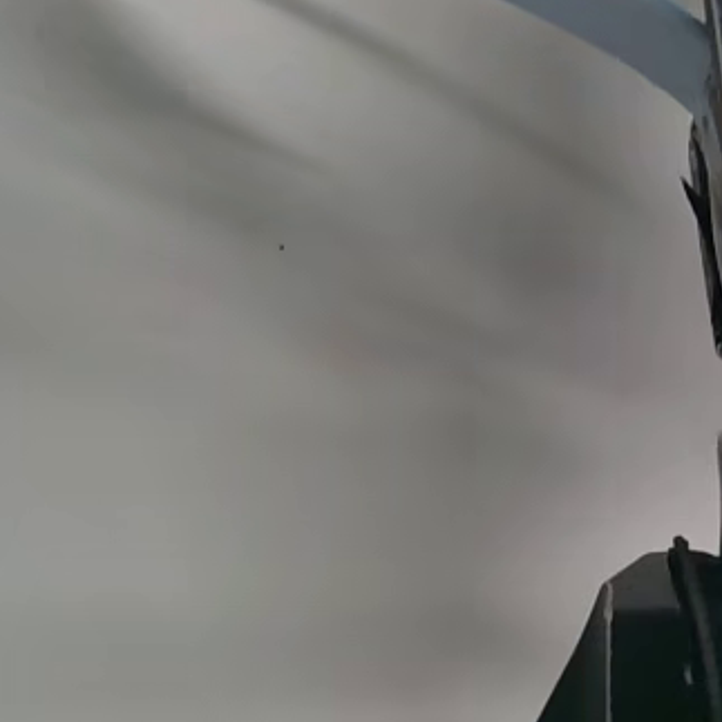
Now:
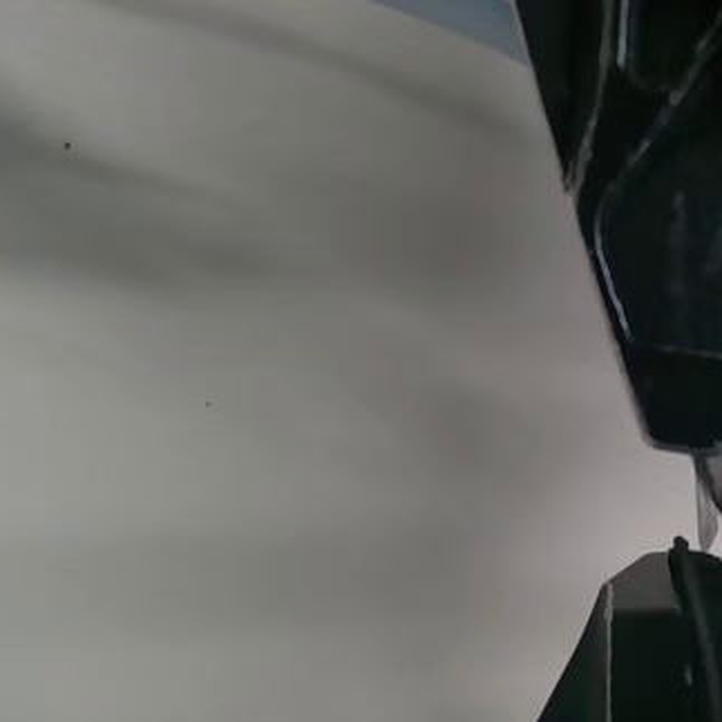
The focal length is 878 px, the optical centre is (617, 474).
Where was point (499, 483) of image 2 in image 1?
[593, 567]
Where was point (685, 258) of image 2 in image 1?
moved
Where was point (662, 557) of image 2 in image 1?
on the gripper
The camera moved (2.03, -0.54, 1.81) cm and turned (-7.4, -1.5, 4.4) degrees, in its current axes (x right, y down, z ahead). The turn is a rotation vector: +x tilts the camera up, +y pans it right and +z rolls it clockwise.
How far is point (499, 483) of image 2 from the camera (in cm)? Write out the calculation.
In image 1: (593, 567)
Lens distortion: small
With the camera's turn undone = (593, 567) rotated by (7.4, 1.5, -4.4) degrees = (619, 454)
Parallax in x = 619 - 499 = 120 px
Pixels from centre = 619 - 617 = 2 px
Depth = (focal length * move right - pixels from centre * move ahead) / parallax = (878 * 2.03 - 2 * 1.81) / 120 = (1782.34 - 3.62) / 120 = 1778.72 / 120 = 14.8 cm
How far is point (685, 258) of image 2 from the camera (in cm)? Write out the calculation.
In image 1: it moved, so can't triangulate
Depth: about 6.1 cm
